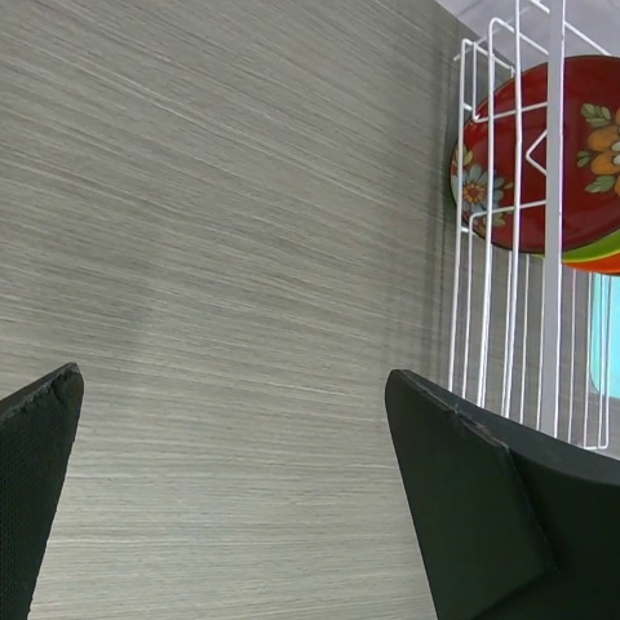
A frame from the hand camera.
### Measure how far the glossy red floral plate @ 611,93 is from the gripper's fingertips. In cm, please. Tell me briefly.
40.1 centimeters away.

